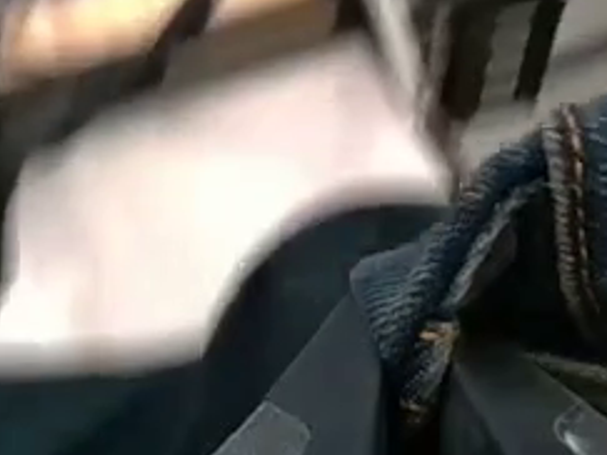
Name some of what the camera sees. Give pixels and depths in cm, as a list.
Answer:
- jeans (458,306): 9.1 cm

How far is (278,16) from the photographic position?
2.669 feet

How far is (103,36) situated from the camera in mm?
794

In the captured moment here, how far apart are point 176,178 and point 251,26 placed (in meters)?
0.189

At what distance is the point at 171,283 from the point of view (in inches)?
25.94

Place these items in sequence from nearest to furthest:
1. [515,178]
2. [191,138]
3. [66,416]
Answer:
[515,178], [66,416], [191,138]

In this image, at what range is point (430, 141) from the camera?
0.744 meters

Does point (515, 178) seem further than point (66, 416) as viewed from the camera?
No

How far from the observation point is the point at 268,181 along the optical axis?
0.722 m

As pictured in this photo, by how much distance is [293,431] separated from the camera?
0.070 m

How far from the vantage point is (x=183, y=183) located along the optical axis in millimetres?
723

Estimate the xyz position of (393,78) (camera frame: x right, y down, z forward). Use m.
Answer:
(0.089, -0.147, 0.795)

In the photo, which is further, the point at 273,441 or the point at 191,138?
the point at 191,138

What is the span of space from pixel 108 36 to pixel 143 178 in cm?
16.6

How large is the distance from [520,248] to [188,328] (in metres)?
0.556

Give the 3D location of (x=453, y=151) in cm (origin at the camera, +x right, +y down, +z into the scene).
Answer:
(13.8, -7.1, 74.2)

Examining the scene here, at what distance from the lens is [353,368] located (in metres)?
0.083

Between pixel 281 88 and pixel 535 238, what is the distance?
71.2 centimetres
